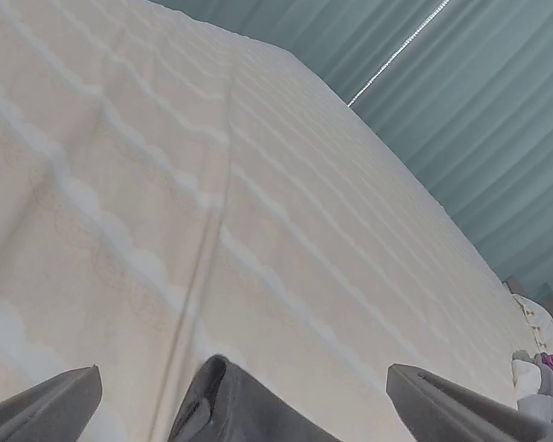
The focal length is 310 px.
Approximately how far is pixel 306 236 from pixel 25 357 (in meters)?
0.24

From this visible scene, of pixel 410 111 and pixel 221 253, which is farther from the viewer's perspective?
pixel 410 111

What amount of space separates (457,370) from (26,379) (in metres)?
0.44

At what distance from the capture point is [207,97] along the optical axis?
1.130 ft

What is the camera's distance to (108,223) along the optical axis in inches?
6.11

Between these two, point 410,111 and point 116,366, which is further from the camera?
point 410,111

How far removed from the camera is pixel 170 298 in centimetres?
15.4

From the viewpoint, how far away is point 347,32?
4.441 feet

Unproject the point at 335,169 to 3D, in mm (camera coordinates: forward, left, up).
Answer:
(494, -95, 82)

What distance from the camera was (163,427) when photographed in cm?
11.2

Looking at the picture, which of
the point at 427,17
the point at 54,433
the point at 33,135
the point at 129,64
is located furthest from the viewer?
the point at 427,17

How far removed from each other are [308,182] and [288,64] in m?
0.76

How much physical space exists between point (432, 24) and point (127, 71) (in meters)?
1.48

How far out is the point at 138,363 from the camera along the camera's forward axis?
12.4 cm

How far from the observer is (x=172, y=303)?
15.4cm

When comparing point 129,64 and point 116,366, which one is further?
point 129,64

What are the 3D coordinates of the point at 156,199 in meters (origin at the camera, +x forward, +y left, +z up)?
(0.189, 0.076, 0.014)

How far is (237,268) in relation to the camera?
208 millimetres

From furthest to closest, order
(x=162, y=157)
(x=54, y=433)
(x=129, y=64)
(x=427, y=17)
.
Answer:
(x=427, y=17) > (x=129, y=64) > (x=162, y=157) > (x=54, y=433)

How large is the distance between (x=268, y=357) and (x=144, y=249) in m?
0.10

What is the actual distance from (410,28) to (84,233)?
1.60 metres

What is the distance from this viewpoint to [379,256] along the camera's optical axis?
0.39m

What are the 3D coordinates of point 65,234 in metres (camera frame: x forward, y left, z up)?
(0.133, 0.103, -0.006)
